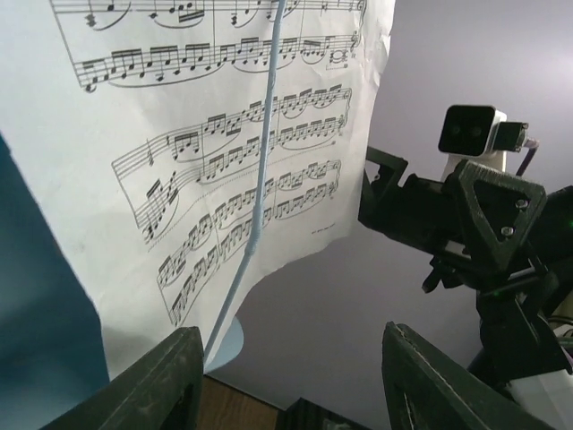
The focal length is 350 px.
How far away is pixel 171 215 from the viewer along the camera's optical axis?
0.142 m

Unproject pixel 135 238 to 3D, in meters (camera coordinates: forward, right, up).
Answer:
(0.123, -0.054, -0.007)

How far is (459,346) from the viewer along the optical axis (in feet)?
2.339

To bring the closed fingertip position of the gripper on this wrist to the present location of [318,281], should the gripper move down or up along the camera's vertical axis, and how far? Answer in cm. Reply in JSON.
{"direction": "down", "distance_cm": 9.4}

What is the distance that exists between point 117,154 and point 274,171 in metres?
0.101

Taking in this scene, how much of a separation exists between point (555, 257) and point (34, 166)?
36.6 cm

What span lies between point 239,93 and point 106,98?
0.206 ft

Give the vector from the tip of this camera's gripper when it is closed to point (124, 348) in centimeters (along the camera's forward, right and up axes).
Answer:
(3.2, -6.1, -1.3)

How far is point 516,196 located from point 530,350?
16.2 centimetres

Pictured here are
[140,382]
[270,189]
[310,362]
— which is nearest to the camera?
[140,382]

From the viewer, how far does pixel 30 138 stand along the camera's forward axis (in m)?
0.086

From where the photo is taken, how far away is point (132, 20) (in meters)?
0.106

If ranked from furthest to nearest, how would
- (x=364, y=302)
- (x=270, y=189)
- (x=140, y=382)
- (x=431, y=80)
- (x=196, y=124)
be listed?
(x=364, y=302) → (x=431, y=80) → (x=270, y=189) → (x=196, y=124) → (x=140, y=382)

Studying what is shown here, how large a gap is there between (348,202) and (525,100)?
0.495 metres

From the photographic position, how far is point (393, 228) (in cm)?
30.3

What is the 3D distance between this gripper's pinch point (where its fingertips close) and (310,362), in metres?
0.727

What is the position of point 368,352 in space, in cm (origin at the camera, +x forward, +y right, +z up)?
(74.2, 16.6, -28.5)

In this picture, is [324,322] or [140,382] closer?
[140,382]

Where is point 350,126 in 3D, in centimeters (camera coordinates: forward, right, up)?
(22.8, 3.9, 5.9)

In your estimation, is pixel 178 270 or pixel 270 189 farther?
pixel 270 189

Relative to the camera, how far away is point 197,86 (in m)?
0.135

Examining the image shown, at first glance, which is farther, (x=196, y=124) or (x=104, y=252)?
(x=196, y=124)

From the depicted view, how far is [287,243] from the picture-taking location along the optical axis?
0.242 meters

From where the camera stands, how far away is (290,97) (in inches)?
7.27

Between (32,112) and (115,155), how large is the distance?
2.7cm

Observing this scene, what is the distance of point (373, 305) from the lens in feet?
2.328

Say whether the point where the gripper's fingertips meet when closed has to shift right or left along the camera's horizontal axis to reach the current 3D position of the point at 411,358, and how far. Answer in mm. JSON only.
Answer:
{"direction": "right", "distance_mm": 25}
